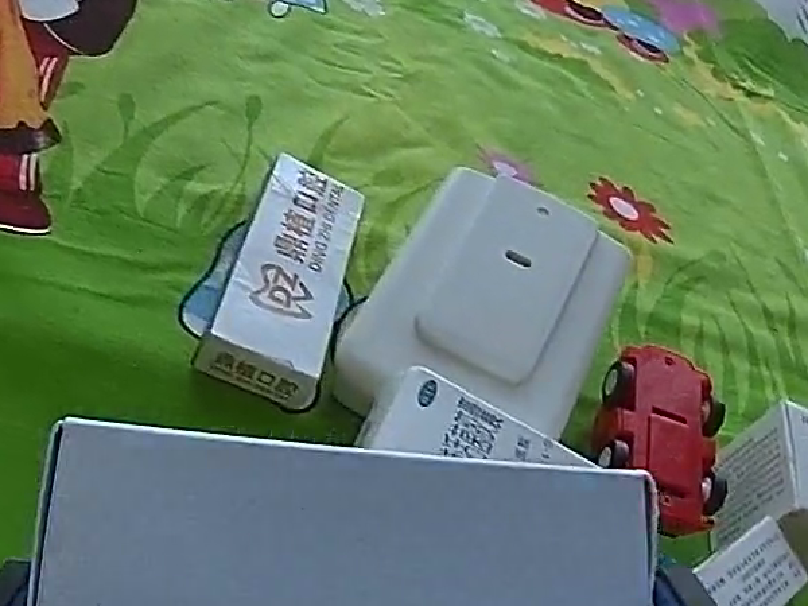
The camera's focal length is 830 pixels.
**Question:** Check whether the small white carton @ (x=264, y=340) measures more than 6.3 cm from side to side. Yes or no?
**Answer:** no

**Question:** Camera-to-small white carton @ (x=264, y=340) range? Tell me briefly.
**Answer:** Around 20.7 cm.

